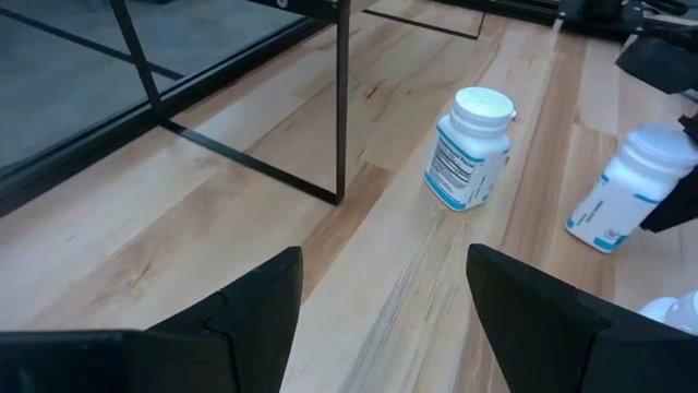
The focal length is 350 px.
State which side of the image the white bottle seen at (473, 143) should be moved toward to align with the gripper.
left
To place the white cap seen at (483, 112) at the horizontal centre of the image, should we move it left or right?
left
